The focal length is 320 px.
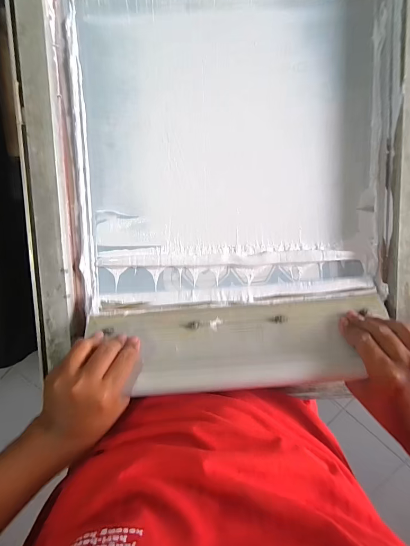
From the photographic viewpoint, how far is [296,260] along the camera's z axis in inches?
16.01

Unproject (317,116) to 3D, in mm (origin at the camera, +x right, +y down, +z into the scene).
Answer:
(137, -192, 393)

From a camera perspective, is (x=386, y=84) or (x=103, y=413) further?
(x=386, y=84)

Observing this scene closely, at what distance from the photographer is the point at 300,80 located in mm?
389

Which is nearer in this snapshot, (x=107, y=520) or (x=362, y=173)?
(x=107, y=520)

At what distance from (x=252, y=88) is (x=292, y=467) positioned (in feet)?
1.345

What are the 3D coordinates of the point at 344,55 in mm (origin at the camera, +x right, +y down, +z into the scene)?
(164, -256, 379)

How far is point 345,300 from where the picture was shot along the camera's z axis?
0.389m

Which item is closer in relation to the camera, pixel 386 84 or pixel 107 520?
pixel 107 520

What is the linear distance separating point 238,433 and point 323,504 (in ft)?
0.283

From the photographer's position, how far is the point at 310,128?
15.63 inches

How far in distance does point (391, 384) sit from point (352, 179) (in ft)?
0.795

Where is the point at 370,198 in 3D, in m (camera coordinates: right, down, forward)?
(0.206, -0.093, 0.403)

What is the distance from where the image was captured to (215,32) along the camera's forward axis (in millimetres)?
384

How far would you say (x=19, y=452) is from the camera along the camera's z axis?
312 millimetres

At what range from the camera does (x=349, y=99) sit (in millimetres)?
388

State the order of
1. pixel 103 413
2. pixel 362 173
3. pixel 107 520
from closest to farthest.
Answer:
pixel 107 520, pixel 103 413, pixel 362 173

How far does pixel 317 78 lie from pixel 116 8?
24.7 cm

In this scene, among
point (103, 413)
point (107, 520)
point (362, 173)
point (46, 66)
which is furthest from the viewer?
point (362, 173)

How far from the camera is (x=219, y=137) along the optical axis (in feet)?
1.319

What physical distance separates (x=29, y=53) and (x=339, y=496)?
1.740 ft

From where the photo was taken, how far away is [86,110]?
384 mm

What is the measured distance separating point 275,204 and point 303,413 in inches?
10.06
